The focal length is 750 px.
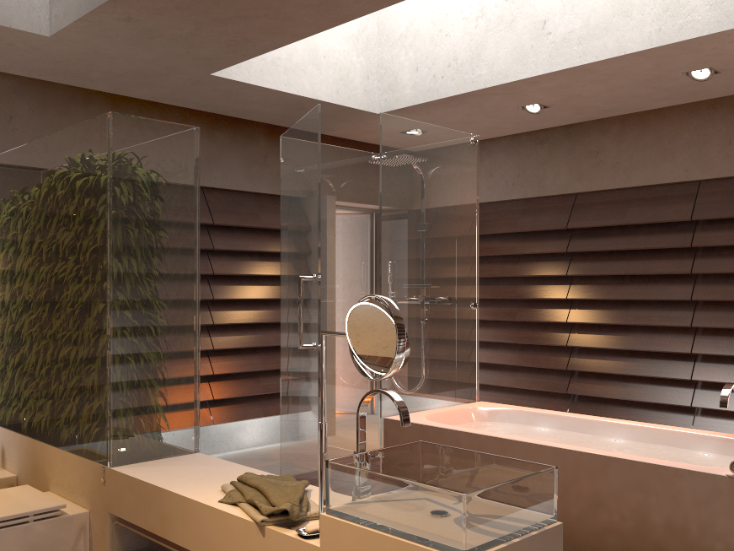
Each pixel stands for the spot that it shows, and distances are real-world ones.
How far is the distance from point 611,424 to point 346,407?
185 cm

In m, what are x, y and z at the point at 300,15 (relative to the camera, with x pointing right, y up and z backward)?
(-0.31, 1.22, -3.54)

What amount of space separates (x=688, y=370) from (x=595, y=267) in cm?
105

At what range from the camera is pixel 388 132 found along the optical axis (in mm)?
4232

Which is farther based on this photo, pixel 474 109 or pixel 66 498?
pixel 474 109

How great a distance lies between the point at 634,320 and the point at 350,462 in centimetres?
440

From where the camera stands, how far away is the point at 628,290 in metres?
5.72

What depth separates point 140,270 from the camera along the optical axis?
8.45ft

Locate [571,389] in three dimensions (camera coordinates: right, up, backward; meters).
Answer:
(1.64, -0.91, -6.02)

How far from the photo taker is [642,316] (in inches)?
222

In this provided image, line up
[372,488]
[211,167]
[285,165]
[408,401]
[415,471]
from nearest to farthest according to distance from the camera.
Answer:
[372,488]
[415,471]
[408,401]
[285,165]
[211,167]

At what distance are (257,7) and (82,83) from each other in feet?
5.85

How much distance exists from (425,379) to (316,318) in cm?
84

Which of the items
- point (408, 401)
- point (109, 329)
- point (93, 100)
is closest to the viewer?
point (109, 329)

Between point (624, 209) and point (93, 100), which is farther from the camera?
point (624, 209)

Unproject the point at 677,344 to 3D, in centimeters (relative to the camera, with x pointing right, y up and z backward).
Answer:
(224, -50, -544)

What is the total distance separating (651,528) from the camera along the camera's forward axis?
3069 millimetres

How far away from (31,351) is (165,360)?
2.36 ft

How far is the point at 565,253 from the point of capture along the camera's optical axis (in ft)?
20.3

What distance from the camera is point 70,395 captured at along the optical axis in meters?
2.71

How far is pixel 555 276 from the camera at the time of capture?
6.24 meters

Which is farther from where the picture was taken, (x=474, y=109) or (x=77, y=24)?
(x=474, y=109)

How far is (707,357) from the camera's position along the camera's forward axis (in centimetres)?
536
